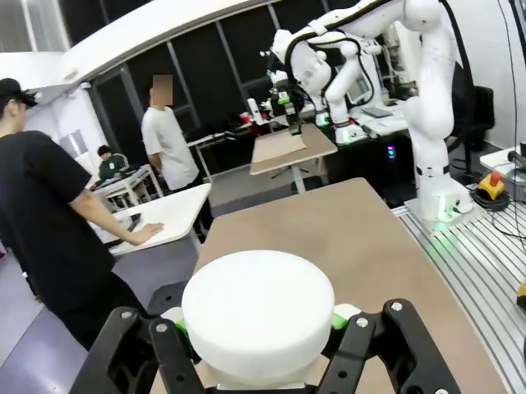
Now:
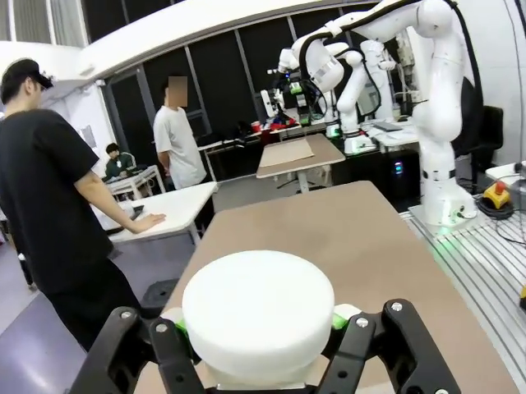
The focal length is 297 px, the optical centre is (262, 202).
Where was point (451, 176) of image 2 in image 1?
[445, 171]
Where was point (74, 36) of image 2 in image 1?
[55, 40]
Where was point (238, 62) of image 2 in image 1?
[223, 54]
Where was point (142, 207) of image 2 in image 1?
[139, 215]
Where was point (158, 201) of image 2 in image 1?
[154, 207]
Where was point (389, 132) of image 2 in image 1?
[379, 118]
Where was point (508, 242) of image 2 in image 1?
[505, 236]
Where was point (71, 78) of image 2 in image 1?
[55, 83]
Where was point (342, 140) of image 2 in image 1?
[333, 130]
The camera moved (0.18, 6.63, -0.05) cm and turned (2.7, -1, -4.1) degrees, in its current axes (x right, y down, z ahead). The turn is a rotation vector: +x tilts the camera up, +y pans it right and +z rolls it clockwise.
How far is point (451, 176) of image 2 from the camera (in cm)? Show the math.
Same point in image 1: (445, 171)
Lens distortion: too large to triangulate
Estimated depth ≈ 80.7 cm
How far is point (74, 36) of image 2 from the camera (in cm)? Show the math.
Same point in image 1: (55, 40)
Lens distortion: too large to triangulate
Estimated depth ≈ 401.4 cm
